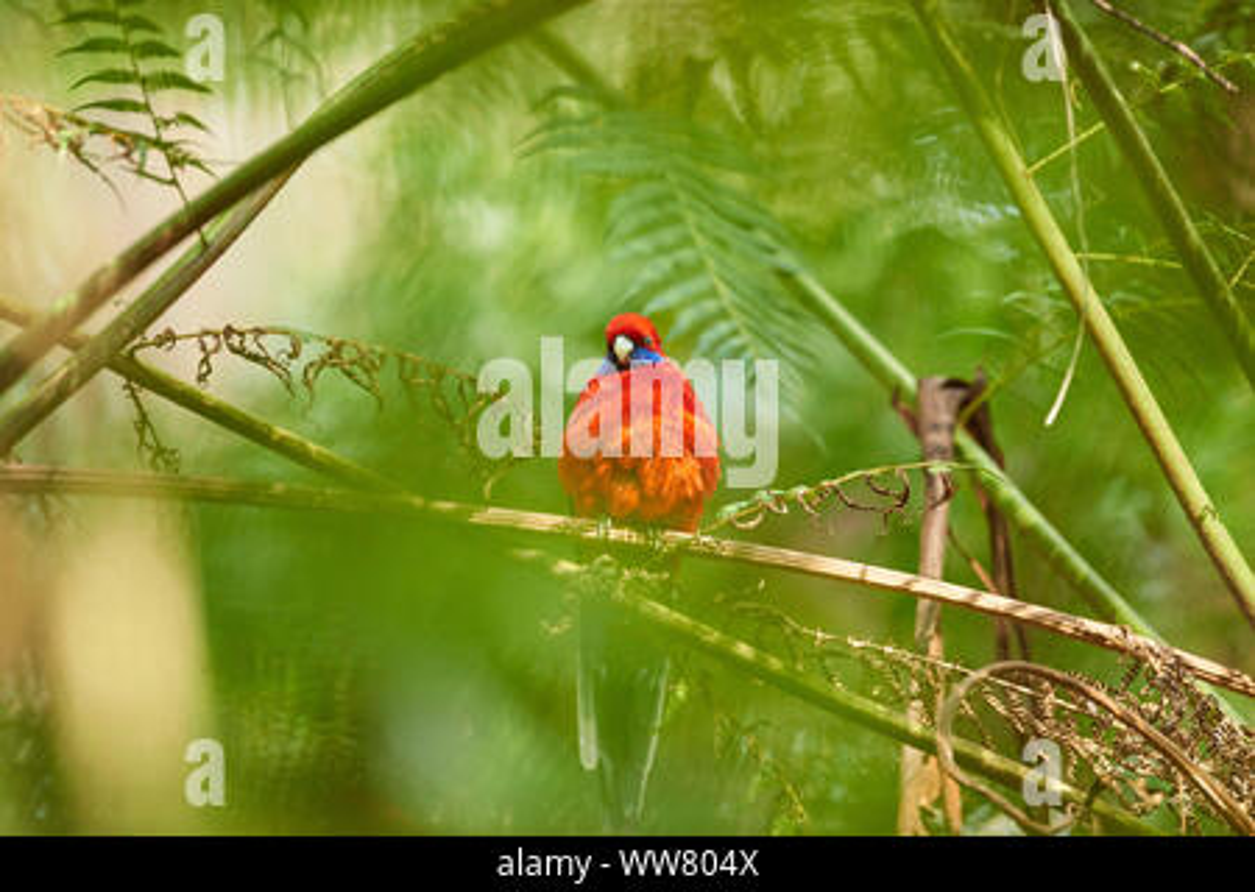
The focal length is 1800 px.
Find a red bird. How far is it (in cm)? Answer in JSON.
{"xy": [631, 486], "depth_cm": 120.4}
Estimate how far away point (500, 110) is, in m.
1.301
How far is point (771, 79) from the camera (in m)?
1.239
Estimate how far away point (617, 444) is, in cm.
121.8
